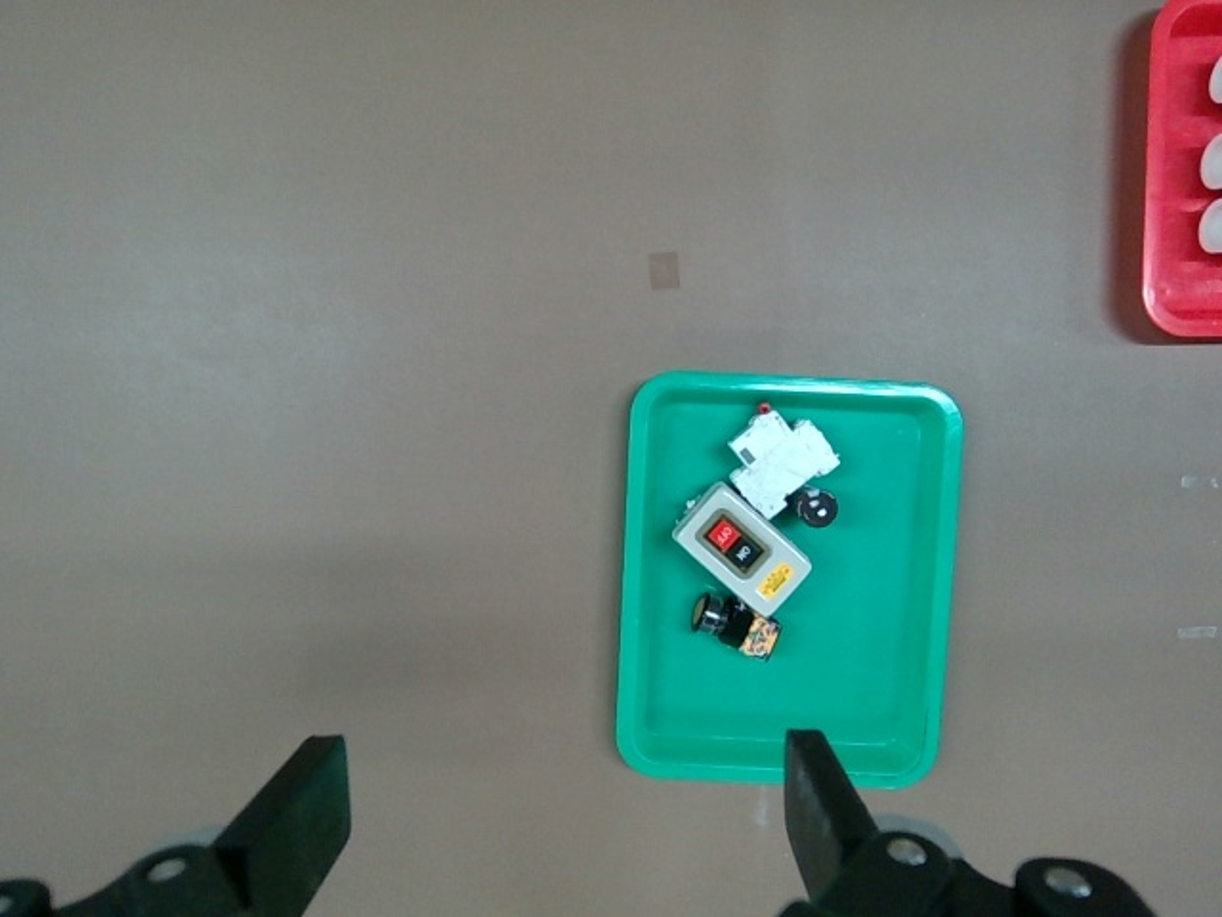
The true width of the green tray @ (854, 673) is 0.264 m.
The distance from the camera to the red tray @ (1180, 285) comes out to 0.592 m.
